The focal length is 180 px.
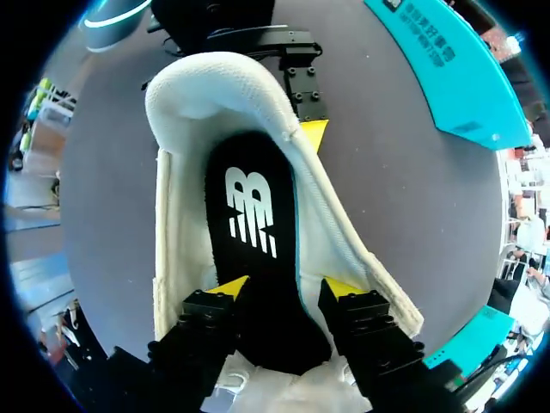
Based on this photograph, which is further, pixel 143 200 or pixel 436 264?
pixel 436 264

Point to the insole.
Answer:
[254, 215]

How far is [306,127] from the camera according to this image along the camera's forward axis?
108mm

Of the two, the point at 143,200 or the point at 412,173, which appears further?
the point at 412,173

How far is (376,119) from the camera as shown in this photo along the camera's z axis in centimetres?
15.9

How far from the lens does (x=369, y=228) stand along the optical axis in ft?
0.53

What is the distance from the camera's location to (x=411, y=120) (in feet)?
0.54

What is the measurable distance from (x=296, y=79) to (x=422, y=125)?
0.18 meters

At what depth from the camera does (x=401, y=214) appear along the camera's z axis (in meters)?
0.16

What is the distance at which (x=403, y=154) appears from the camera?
0.534 ft

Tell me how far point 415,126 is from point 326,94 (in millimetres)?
120

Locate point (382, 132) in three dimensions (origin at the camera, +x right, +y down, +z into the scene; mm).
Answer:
(102, -85, 160)

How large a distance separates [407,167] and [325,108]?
124 millimetres

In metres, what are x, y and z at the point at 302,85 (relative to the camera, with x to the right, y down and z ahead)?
(0.010, -0.085, 0.100)

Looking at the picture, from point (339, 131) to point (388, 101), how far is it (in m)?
0.09

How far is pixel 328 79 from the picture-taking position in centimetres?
15.4

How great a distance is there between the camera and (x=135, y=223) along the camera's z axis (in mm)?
141

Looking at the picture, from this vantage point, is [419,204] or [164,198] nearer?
[164,198]
